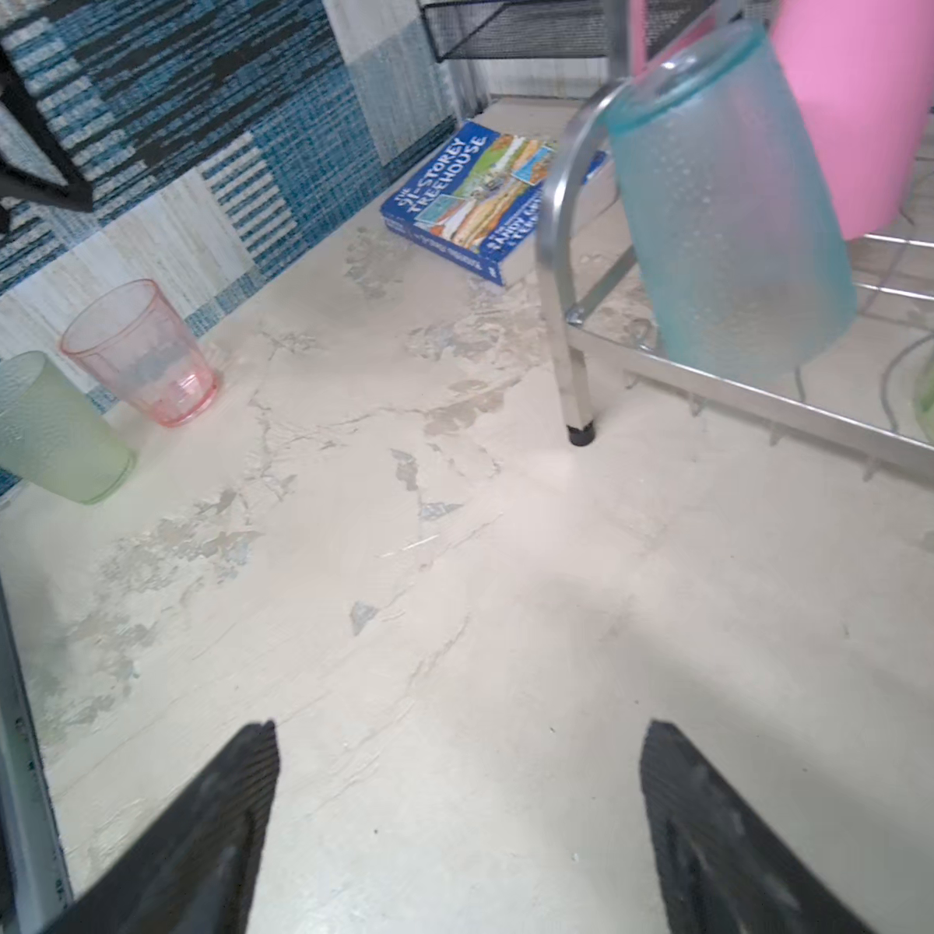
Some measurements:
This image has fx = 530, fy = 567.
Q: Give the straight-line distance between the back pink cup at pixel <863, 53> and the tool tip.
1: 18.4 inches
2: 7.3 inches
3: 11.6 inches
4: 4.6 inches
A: 3
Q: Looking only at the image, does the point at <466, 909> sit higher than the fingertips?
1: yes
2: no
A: 2
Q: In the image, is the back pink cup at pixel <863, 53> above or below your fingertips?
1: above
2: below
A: 1
